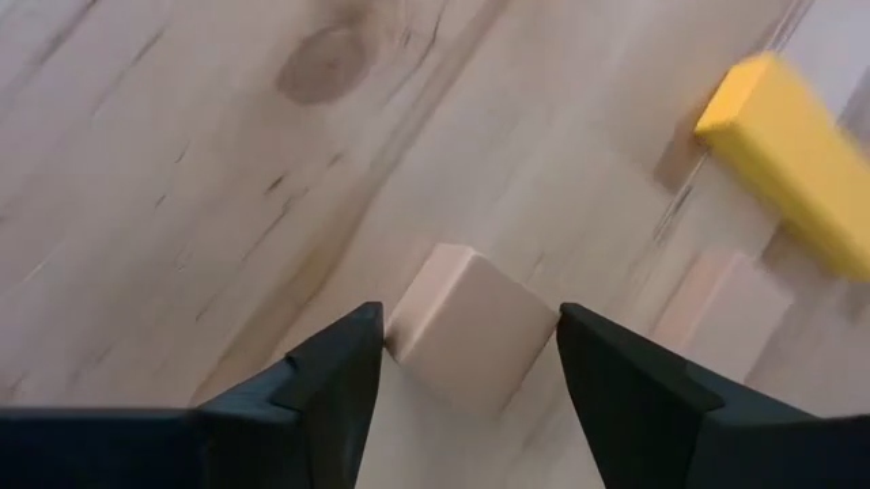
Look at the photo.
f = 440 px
If the image were flipped left-to-right, on which side of the plain cube near (473, 326) would the yellow bar near (797, 162) be, left or right?
left

If the image were flipped so that left becomes right, which side of the yellow bar near (797, 162) would the plain cube near (473, 326) be on, left or right?
right

In image coordinates where y increases downward, which object has the bigger y value: the yellow bar near (797, 162) or the plain cube near (473, 326)?
the plain cube

